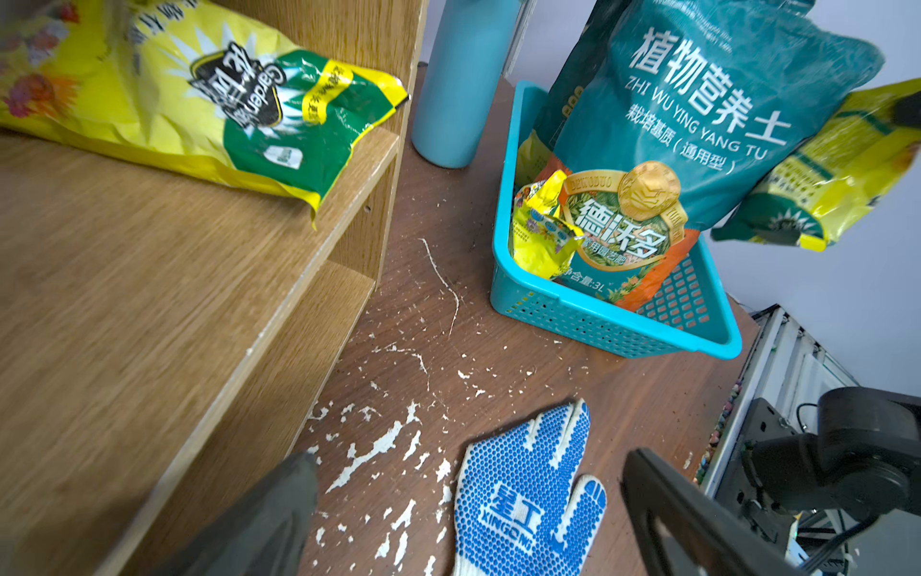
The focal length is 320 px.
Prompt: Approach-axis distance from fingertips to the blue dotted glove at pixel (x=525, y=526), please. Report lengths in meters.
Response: Approx. 0.087 meters

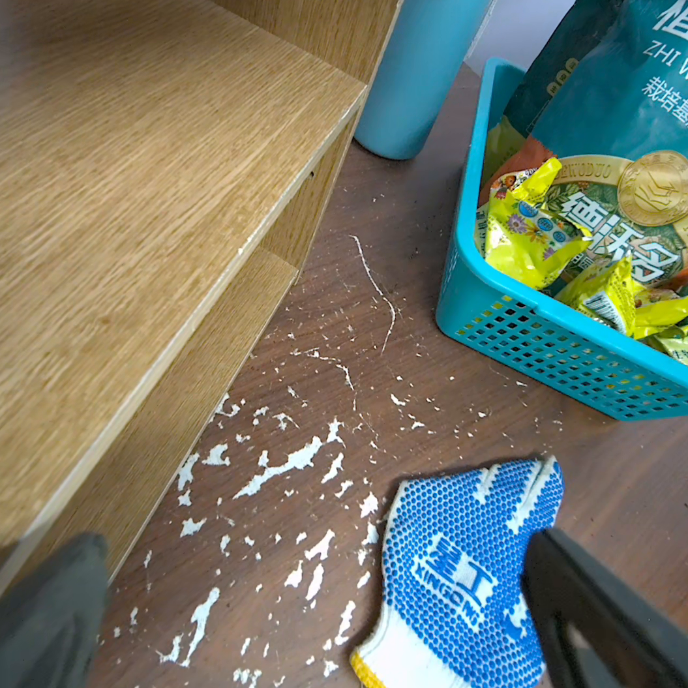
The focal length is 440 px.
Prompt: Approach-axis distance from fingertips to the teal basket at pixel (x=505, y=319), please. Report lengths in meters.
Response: Approx. 0.232 meters

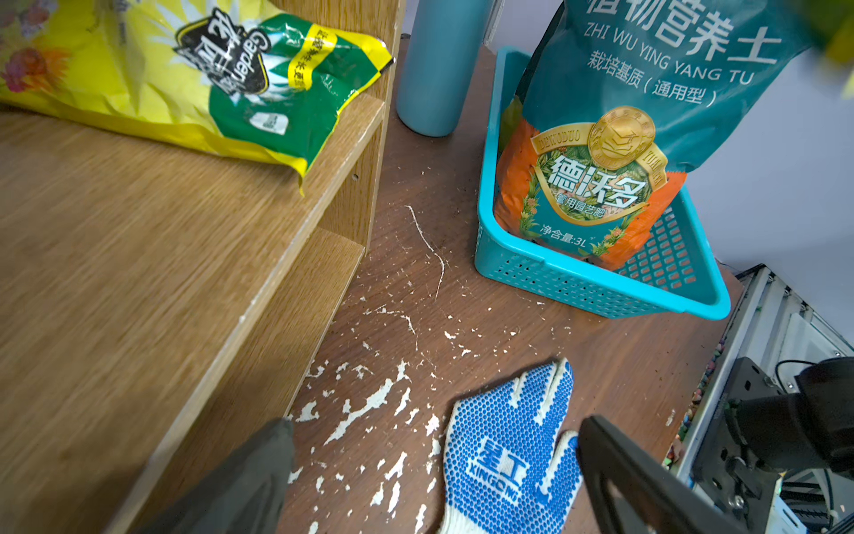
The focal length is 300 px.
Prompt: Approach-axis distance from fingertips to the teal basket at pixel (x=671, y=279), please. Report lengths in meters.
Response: Approx. 0.232 meters

